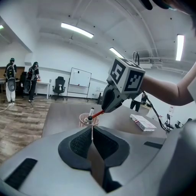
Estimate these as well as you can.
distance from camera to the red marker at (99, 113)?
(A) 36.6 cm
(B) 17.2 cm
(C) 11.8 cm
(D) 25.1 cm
(D)
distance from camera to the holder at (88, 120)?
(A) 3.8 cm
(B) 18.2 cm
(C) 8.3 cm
(B)
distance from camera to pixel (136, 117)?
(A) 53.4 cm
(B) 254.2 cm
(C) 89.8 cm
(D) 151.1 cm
(A)
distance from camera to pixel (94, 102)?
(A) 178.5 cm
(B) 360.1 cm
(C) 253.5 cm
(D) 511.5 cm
(B)
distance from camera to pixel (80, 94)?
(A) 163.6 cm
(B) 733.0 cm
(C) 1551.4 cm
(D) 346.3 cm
(D)
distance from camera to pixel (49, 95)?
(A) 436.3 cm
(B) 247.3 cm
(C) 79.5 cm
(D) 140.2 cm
(B)
